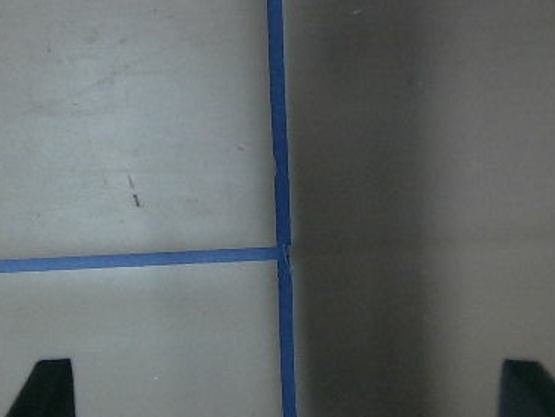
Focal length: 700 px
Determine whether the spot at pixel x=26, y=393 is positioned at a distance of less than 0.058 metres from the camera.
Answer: No
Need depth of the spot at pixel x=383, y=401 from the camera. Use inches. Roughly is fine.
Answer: ~22 inches
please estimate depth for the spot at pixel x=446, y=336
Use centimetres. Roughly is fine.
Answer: ~53 centimetres
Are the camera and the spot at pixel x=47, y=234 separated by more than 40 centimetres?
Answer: Yes
